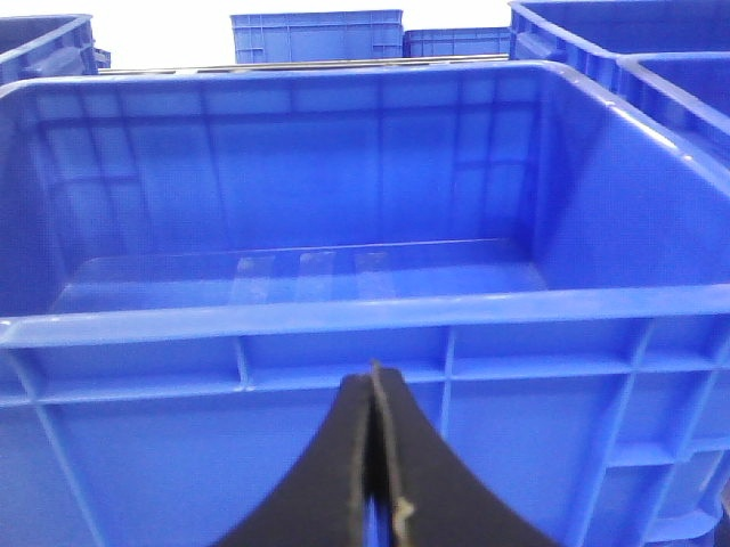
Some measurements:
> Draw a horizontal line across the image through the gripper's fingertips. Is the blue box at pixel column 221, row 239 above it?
Yes.
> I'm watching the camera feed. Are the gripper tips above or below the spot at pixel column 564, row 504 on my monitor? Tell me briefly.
The gripper tips appear above the spot at pixel column 564, row 504 in the image.
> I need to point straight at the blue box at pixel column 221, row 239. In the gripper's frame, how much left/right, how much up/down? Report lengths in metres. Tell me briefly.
You'd move 0.125 metres left and 0.083 metres down.
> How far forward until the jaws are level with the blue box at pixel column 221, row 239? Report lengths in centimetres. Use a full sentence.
The axial distance from the jaws to the blue box at pixel column 221, row 239 is 36.9 centimetres.
